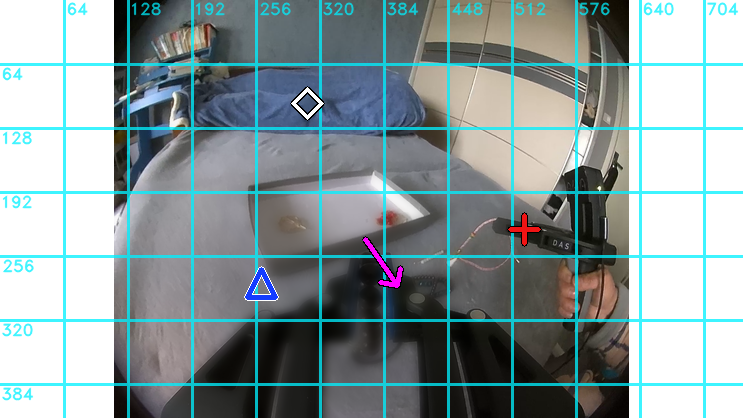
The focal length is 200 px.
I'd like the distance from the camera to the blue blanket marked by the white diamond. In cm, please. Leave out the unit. 82.2
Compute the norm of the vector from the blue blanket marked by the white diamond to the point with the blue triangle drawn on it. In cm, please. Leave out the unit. 88.8
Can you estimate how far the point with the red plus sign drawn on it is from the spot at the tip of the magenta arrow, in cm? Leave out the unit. 19.2
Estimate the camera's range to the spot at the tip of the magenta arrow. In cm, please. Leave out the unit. 9.3
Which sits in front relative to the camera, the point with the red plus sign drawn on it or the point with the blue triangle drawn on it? point with the red plus sign drawn on it
